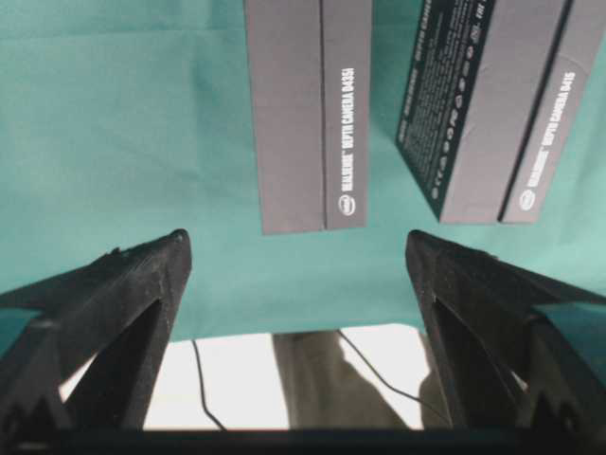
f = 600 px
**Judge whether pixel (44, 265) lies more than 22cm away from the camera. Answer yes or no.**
Yes

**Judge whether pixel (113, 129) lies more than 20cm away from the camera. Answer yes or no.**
Yes

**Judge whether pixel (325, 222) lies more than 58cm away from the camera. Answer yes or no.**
No

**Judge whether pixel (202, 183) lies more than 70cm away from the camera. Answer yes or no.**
No

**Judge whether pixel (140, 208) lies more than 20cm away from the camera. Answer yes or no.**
Yes

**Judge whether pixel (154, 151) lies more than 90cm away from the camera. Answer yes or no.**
No

